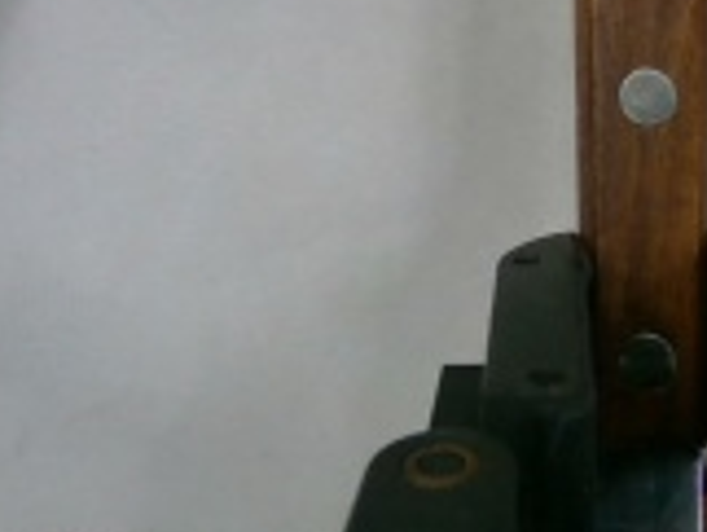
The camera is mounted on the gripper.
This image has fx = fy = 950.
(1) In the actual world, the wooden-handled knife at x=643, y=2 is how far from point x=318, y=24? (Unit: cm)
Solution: 5.8
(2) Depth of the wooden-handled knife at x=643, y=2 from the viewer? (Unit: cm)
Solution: 8.2
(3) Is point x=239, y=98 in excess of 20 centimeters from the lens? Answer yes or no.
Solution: no
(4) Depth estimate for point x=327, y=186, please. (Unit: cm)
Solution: 13.0
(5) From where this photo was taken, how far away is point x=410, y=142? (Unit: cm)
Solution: 12.9
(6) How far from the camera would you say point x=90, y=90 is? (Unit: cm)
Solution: 13.5
